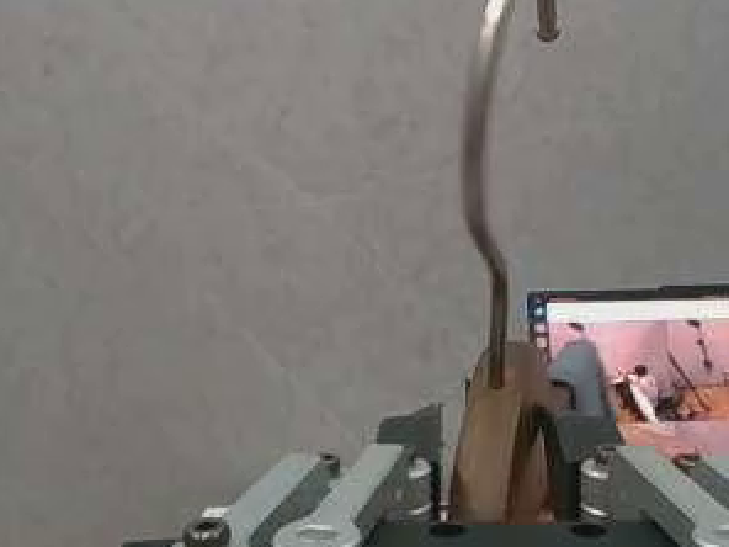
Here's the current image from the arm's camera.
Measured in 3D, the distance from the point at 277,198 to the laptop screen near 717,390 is 0.455 meters.
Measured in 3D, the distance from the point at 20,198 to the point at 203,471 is 0.332 meters.
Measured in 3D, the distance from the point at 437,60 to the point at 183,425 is 0.453 meters.
